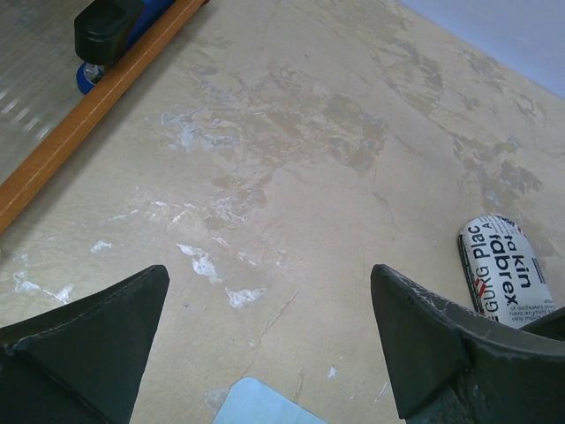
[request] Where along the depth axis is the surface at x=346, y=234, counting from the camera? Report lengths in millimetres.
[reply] 304 mm
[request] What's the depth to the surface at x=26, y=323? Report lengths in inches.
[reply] 3.2 in
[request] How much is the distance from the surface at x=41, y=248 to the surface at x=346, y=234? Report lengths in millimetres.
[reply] 231 mm
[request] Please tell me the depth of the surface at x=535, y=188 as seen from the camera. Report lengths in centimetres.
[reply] 40.3 cm
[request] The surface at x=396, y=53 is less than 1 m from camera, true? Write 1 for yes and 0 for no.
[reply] 1
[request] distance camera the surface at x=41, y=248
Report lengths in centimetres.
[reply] 23.0 cm
